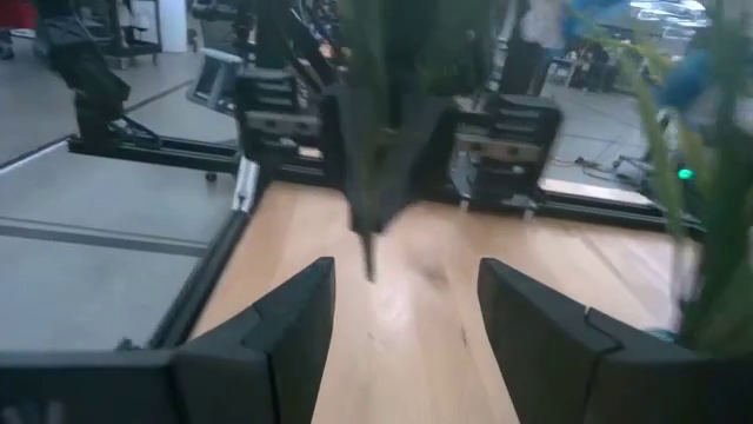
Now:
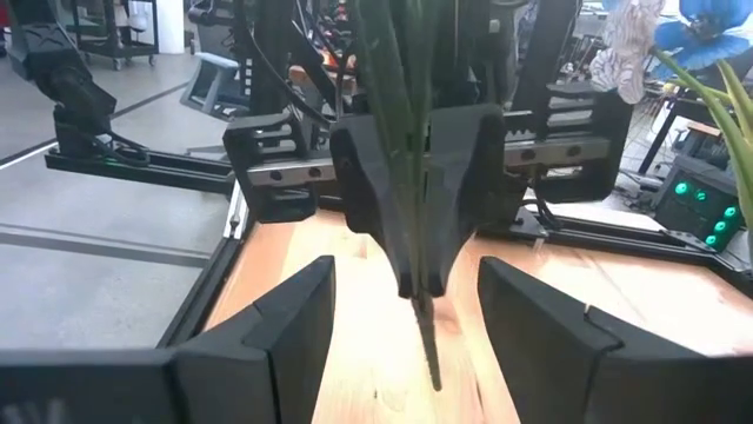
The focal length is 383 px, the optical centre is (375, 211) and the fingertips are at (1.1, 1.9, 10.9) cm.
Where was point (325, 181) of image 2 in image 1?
[309, 137]
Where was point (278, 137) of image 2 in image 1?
[278, 91]
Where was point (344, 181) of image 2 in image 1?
[325, 139]
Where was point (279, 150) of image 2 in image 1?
[277, 102]
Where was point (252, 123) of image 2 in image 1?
[258, 73]
